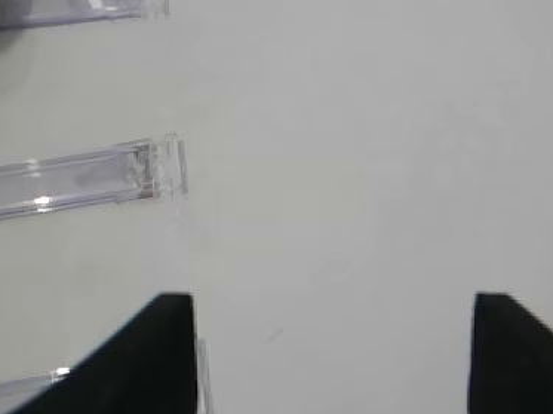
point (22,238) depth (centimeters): 39.1
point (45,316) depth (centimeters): 36.5
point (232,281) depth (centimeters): 37.0
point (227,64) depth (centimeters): 45.7
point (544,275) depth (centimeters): 35.9
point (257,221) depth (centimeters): 38.9
